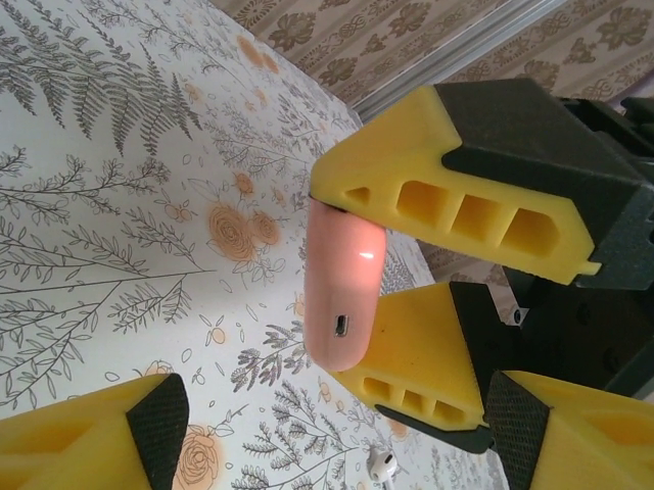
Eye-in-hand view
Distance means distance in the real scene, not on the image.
Pixel (534, 291) to pixel (470, 402), how far? Tell me briefly.

My estimate is 4.6 centimeters.

Report the depth value at pixel (470, 402). Tell me briefly.

12.6 centimeters or so.

Assess if pixel (459, 112) is at a larger distance from the camera than pixel (305, 368).

nope

whats closer to the camera pixel (534, 291) or pixel (341, 280)
Tell me briefly.

Should be pixel (341, 280).

